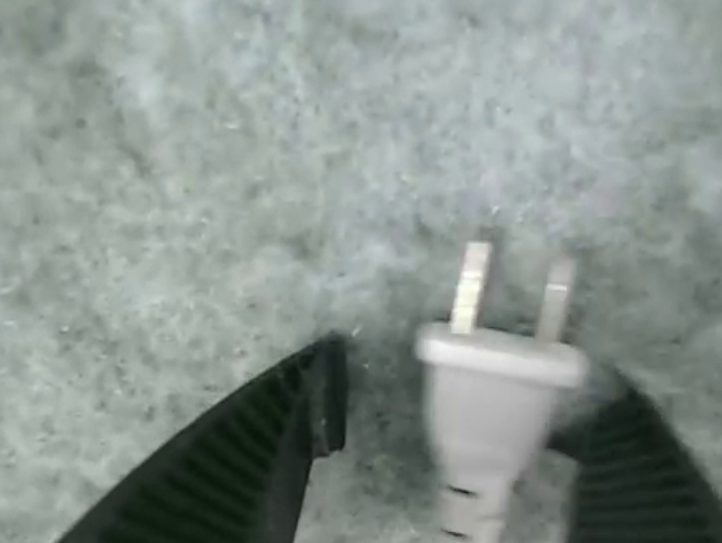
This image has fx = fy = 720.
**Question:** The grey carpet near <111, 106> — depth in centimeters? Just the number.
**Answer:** 10.3

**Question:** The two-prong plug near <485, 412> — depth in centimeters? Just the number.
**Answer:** 11.7

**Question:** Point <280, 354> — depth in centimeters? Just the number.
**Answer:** 11.8

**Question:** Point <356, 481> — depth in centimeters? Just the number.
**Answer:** 12.8

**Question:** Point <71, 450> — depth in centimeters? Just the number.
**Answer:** 12.5

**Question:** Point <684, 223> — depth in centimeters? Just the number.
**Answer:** 10.9

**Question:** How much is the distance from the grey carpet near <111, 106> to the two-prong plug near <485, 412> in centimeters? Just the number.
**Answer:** 7.3

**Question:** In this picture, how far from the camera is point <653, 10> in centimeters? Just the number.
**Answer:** 9.7

